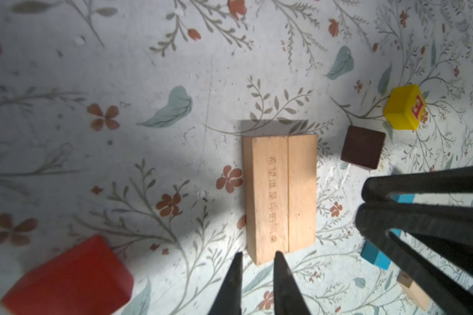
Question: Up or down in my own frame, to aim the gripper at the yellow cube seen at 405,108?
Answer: up

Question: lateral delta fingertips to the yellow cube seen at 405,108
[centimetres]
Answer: 13.3 to the right

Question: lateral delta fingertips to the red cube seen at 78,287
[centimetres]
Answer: 7.2 to the left

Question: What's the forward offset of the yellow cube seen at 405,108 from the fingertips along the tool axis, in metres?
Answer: 0.104

